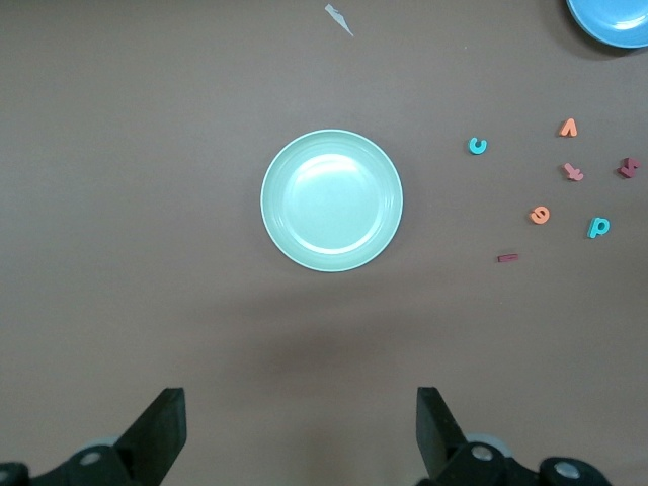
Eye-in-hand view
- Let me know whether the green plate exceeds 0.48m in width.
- nope
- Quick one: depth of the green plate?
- about 0.561m
